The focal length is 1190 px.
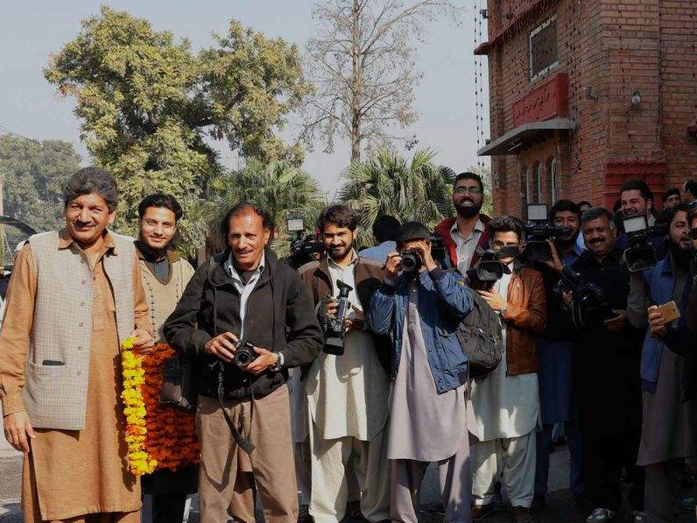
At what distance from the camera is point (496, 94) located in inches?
923

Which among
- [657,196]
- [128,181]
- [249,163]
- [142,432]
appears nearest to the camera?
[142,432]

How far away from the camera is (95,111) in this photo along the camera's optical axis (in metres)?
40.4

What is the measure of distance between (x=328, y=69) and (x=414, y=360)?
25.4 metres

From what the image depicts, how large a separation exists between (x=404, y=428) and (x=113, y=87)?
35157mm

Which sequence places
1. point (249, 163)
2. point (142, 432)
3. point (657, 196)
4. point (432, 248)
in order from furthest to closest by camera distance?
point (249, 163), point (657, 196), point (432, 248), point (142, 432)

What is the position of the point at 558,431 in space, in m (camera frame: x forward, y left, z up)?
(10.11, -1.79, -1.46)

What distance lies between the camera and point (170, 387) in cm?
603

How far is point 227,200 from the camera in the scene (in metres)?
32.6

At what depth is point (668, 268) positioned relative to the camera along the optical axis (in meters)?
6.58

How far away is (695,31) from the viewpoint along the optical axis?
53.3 ft

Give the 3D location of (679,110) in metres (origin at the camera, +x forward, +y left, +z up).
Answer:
(16.20, -4.60, 2.11)

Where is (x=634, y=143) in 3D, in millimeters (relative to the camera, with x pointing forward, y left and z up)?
(16147, -3937, 1642)

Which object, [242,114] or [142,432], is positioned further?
[242,114]

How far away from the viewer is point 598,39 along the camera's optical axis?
53.7ft

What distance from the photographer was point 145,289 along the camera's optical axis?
6329 mm

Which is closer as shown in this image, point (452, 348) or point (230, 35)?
point (452, 348)

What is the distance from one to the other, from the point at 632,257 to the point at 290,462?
6.97ft

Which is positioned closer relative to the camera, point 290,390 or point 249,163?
point 290,390

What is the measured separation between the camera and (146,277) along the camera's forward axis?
22.2 ft

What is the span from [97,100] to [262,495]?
35.6 meters

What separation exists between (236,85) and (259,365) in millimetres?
35516

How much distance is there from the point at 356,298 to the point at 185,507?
5.21 ft
